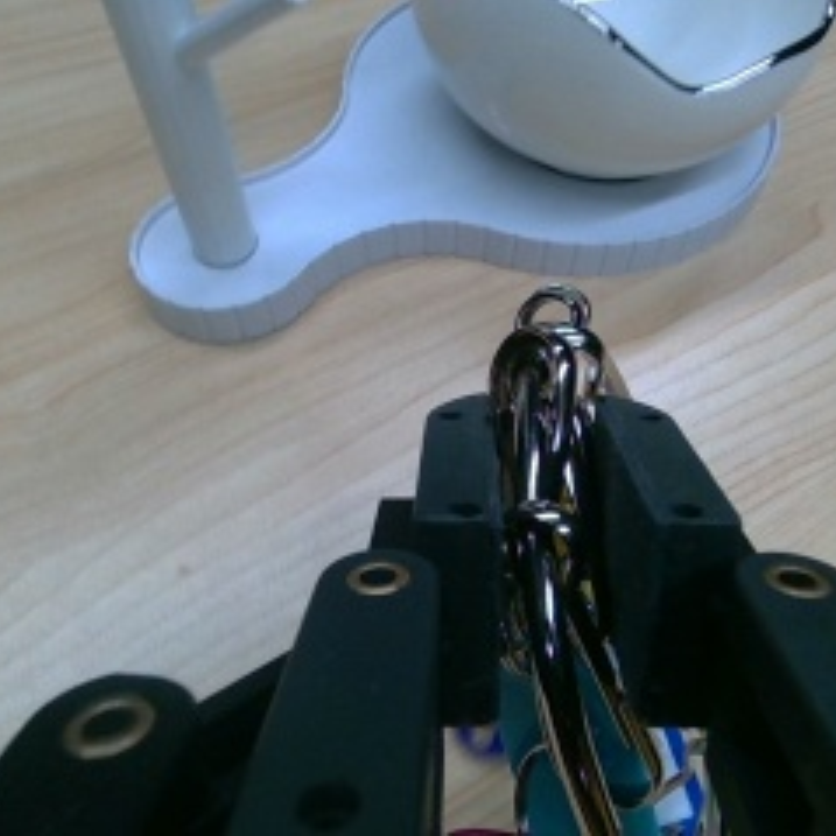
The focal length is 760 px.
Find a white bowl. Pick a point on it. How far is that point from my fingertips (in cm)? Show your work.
Where the fingertips would meet: pixel (533, 467), depth ≈ 11.4 cm
White bowl: pixel (620, 85), depth ≈ 20.5 cm
Ahead = object depth − fingertip depth = 20.5 − 11.4 = 9.1 cm
Right of the fingertips ≈ 3.1 cm
Down from the fingertips ≈ -9.7 cm
Straight-line distance = √(ahead² + right² + down²) = √(9.1² + 3.1² + (-9.7)²) = 13.7 cm
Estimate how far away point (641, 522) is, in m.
0.080
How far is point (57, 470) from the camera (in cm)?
21.2
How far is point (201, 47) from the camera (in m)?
0.176
